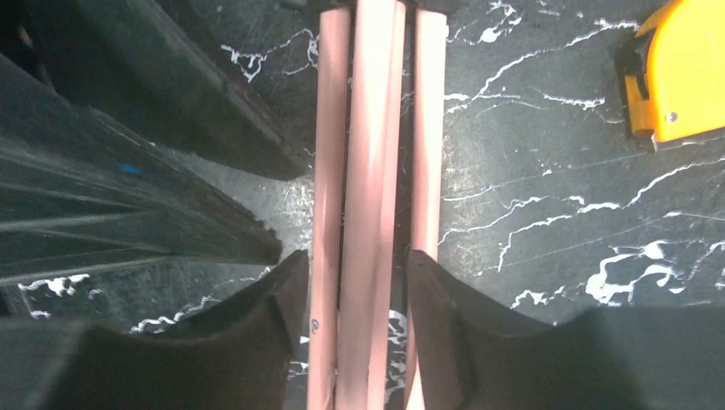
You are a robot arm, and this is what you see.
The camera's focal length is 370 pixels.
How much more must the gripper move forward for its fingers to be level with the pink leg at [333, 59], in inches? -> 2.5 inches
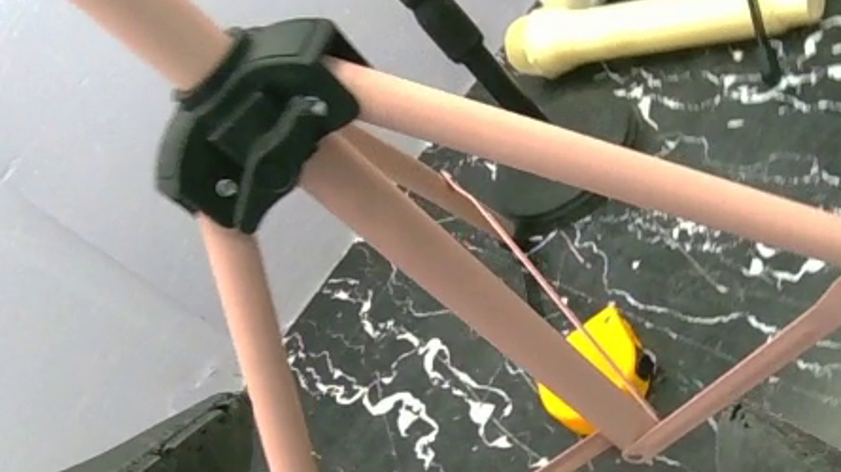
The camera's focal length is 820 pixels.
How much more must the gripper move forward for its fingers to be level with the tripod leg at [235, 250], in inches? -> 2.6 inches
